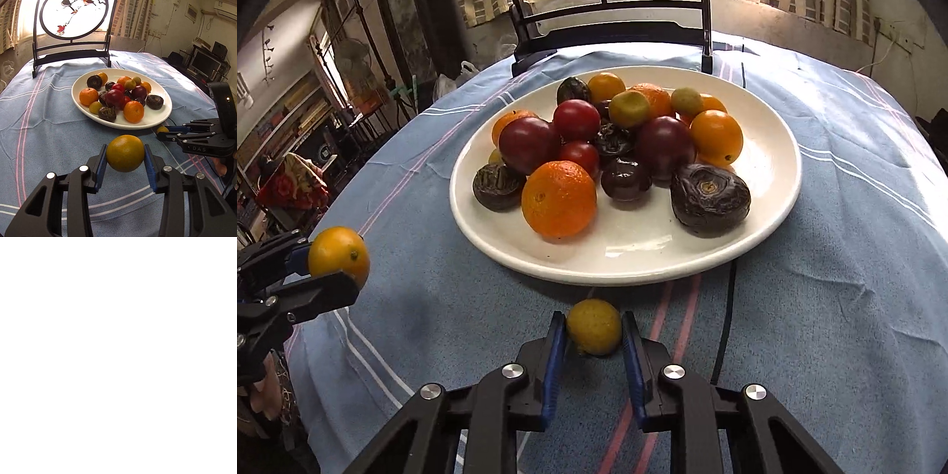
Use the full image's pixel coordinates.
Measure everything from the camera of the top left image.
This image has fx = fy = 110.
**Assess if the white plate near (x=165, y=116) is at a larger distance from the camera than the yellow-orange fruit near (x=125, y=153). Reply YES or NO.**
YES

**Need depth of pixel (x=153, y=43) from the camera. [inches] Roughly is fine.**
About 45 in

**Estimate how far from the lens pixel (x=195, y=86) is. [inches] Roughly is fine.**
About 18 in

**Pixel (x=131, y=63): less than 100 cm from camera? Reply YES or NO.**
YES

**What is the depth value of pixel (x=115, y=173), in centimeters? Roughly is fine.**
About 16 cm

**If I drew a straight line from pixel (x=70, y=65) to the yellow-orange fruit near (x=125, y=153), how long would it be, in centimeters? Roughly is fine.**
About 48 cm

